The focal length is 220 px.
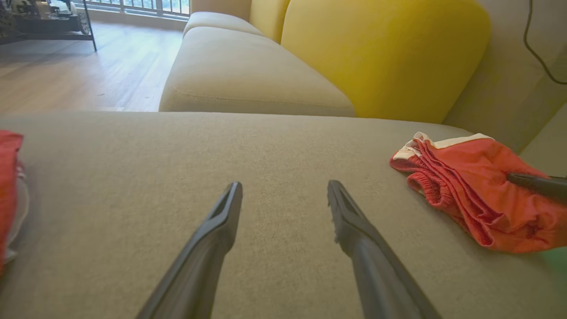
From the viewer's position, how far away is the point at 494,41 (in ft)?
2.01

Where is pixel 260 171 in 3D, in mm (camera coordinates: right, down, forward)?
(-27, 3, 247)

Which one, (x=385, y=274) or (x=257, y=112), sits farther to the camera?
(x=257, y=112)

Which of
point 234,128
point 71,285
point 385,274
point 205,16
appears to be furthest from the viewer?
point 205,16

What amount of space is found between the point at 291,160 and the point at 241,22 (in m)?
2.05

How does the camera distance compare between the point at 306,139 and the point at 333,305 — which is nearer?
the point at 333,305

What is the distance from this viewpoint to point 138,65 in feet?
5.25

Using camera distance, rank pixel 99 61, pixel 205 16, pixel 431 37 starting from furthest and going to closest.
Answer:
pixel 205 16, pixel 99 61, pixel 431 37

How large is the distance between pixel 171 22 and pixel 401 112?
3622 mm

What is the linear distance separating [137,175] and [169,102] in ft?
1.26

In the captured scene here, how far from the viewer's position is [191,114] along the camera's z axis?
1.133 feet

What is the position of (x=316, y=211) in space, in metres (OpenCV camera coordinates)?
(0.032, 0.042, 0.214)

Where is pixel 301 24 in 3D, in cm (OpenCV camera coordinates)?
(9.2, -78.9, 116.3)

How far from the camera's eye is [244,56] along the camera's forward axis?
792 millimetres

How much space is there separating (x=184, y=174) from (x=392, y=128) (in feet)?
1.33

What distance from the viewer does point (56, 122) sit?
10.63 inches

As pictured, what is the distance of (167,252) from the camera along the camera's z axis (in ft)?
0.52

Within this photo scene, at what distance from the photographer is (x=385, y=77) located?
2.091ft

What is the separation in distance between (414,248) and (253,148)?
0.687ft

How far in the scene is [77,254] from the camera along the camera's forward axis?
0.14 metres

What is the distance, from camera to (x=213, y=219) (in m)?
0.08

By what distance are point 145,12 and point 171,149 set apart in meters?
3.91

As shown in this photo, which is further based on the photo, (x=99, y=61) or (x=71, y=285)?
(x=99, y=61)
